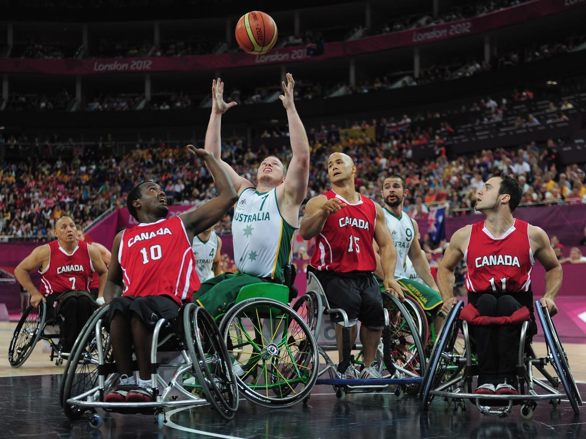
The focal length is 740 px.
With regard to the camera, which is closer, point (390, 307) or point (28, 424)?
point (28, 424)

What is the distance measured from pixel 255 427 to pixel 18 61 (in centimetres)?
3546

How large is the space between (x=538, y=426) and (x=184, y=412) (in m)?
2.49

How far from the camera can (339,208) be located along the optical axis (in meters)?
6.06

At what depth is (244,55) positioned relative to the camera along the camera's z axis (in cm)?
3529

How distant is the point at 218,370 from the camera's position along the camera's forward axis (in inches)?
196

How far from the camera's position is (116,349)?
4.66 meters

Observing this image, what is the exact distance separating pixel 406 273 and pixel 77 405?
4.31 metres

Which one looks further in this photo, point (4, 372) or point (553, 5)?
point (553, 5)

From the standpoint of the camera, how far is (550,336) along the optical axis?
4.99 m

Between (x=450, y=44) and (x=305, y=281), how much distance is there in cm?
1906

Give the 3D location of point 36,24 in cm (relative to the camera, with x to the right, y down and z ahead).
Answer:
(-1319, -1003, 3812)

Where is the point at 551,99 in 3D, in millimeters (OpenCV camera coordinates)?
(8751, -4074, 24997)

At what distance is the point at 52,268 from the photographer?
9.12 metres

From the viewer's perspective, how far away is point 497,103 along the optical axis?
1116 inches

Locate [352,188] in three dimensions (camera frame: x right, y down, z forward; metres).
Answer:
(0.53, -0.28, 6.60)

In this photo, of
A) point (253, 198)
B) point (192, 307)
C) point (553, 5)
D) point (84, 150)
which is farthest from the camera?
point (84, 150)

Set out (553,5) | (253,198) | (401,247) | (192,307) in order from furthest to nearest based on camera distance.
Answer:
(553,5)
(401,247)
(253,198)
(192,307)

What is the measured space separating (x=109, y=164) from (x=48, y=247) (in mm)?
25239

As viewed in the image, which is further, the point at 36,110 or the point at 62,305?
the point at 36,110

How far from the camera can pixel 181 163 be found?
3329 cm

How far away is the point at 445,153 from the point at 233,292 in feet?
66.8

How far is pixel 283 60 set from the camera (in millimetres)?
34501
